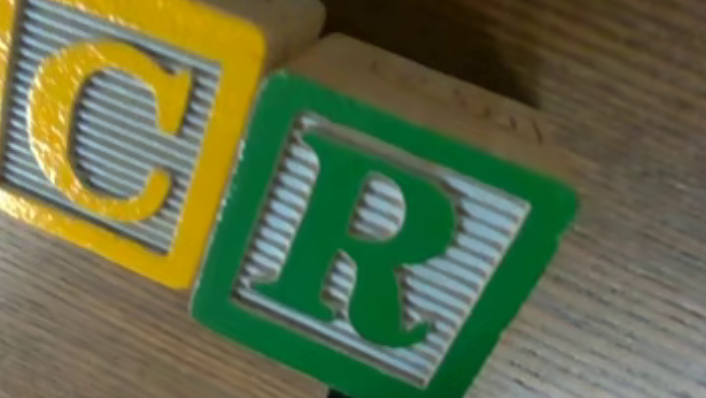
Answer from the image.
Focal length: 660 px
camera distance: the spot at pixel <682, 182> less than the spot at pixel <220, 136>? nope
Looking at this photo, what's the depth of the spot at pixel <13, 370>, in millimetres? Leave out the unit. 116
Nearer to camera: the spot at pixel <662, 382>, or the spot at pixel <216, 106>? spot at pixel <216, 106>
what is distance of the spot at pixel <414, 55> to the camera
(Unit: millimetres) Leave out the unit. 87
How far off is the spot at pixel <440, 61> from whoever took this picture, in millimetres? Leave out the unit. 87
